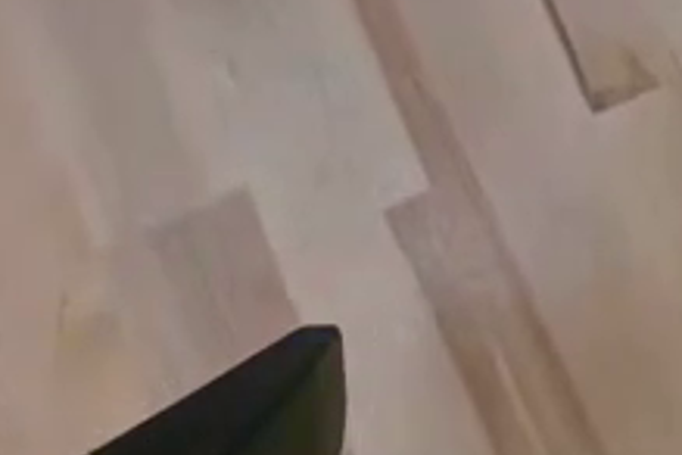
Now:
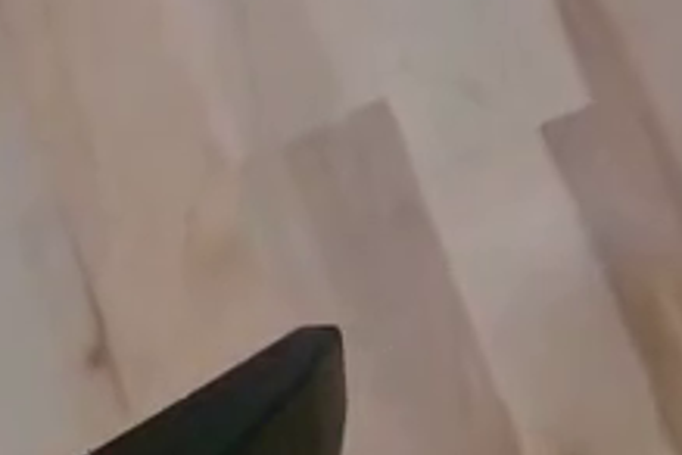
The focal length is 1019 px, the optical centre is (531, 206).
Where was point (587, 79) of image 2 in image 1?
[424, 167]
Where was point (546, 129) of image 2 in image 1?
[390, 212]
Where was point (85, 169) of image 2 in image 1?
out of view
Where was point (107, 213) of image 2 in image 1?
out of view
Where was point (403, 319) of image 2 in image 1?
hidden
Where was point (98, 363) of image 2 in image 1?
out of view
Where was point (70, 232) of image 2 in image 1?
out of view
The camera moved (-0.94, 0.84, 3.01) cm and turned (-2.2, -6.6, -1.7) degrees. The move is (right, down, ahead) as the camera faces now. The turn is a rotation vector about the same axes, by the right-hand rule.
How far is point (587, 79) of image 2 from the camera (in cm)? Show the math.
Match in image 1: (424, 167)
Lens distortion: small
Without the rotation = (424, 167) rotated by (2.2, 6.6, 1.7) degrees = (543, 127)
Parallax in y = 127 - 79 = 48 px
Pixels from centre = 127 - 206 = -79 px
Depth = (focal length × move down - pixels from centre × move ahead) / parallax = (1019 × 0.84 - (-79) × 3.01) / 48 = (855.96 - (-237.79)) / 48 = 1093.75 / 48 = 22.8 cm
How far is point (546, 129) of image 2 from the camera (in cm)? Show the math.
Match in image 1: (390, 212)
Lens distortion: small
Without the rotation = (390, 212) rotated by (2.2, 6.6, 1.7) degrees = (509, 171)
Parallax in y = 171 - 129 = 42 px
Pixels from centre = 171 - 206 = -35 px
Depth = (focal length × move down - pixels from centre × move ahead) / parallax = (1019 × 0.84 - (-35) × 3.01) / 42 = (855.96 - (-105.35)) / 42 = 961.31 / 42 = 22.9 cm
